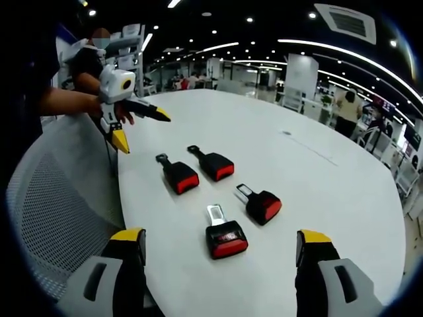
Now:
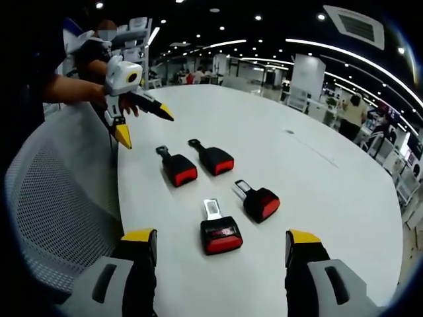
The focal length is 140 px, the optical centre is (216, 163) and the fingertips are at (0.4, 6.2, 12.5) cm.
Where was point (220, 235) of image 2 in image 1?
[226, 240]
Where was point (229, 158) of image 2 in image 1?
[229, 163]
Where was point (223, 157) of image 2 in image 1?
[223, 162]
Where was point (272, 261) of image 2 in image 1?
[278, 262]
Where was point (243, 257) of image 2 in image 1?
[249, 260]
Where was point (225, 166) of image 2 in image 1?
[225, 171]
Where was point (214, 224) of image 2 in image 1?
[219, 229]
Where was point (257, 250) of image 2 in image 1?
[262, 252]
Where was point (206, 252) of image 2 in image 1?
[213, 257]
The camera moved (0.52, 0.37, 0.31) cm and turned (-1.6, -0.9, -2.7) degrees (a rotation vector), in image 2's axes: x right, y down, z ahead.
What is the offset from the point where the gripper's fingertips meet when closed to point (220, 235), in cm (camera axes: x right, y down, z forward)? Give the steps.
In image 1: (226, 240)
Lens distortion: too large to triangulate
Estimated depth ≈ 15.8 cm
Right of the camera ≈ 0.6 cm
Down from the camera ≈ 9.0 cm
From the fingertips = (right, down, depth) - fingertips = (0.6, 9.0, 15.8) - (0.4, 6.2, 12.5) = (0.2, 2.8, 3.3) cm
Would closing now pinch that exact spot? no
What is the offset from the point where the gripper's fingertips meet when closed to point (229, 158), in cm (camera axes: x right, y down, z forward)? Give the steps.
In image 1: (229, 163)
Lens distortion: small
Without the rotation = (229, 163) rotated by (1.6, 0.9, 2.7) degrees = (231, 160)
Disparity in x = 231 - 229 = 2 px, too small to triangulate
Estimated depth ≈ 28.9 cm
Right of the camera = (x - centre x) · depth / focal length = (229 - 216) · 28.9 / 140 = 2.7 cm
Down from the camera = (y - centre y) · depth / focal length = (158 - 163) · 28.9 / 140 = -1.0 cm
From the fingertips = (right, down, depth) - fingertips = (2.7, -1.0, 28.9) - (0.4, 6.2, 12.5) = (2.3, -7.2, 16.4) cm
Would closing now pinch that exact spot? no
